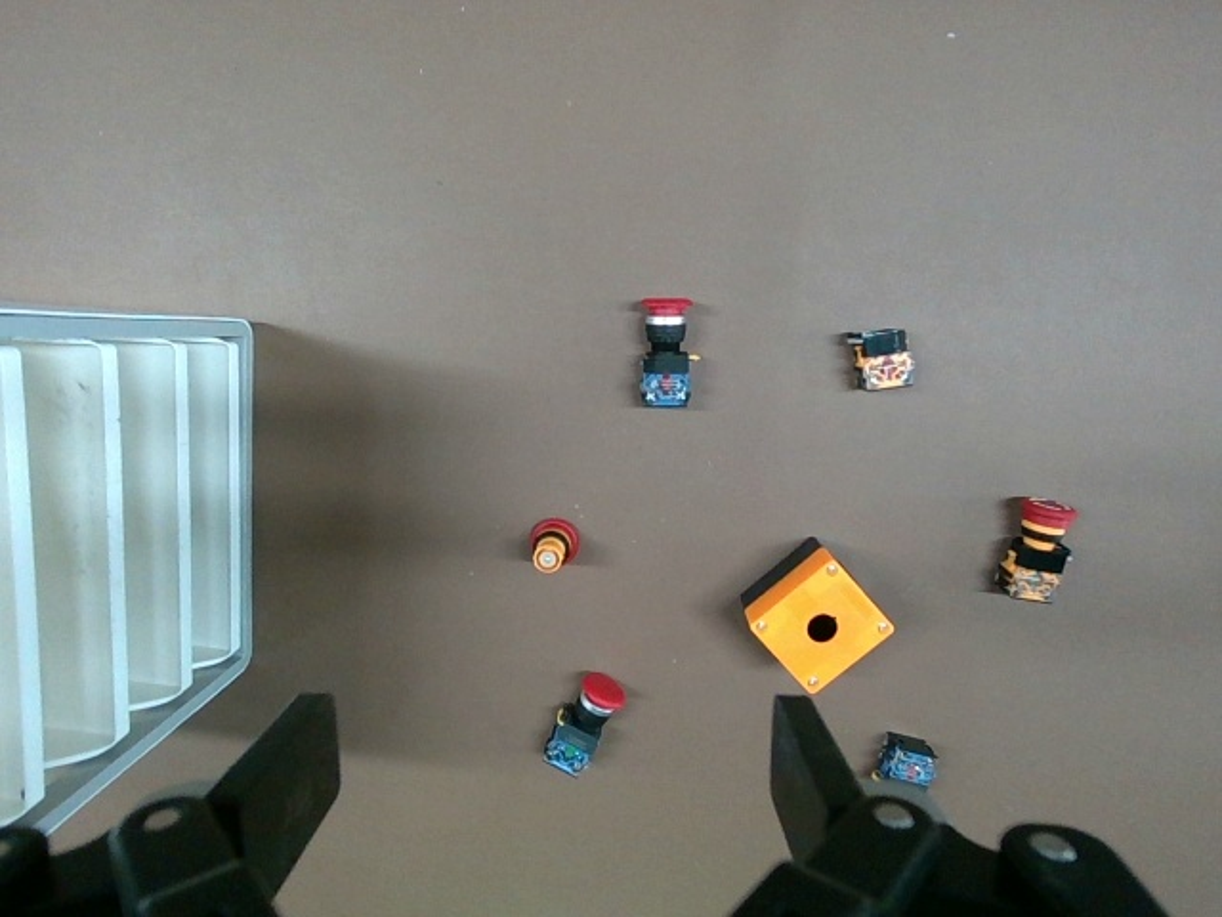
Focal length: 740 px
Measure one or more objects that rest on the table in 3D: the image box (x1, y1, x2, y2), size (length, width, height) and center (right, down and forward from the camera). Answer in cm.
red orange round component: [531, 518, 580, 573]; [3.6, 2.9, 4.5]; [-4.2, 6.5, 56.2] cm

